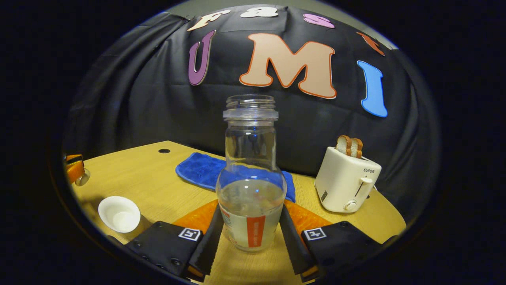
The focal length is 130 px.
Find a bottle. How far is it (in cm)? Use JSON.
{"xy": [252, 182], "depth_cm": 8.5}
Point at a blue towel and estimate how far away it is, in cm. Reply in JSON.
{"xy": [199, 169], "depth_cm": 33.5}
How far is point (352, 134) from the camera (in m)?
0.35
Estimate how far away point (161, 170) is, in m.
0.32
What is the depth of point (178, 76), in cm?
48.0
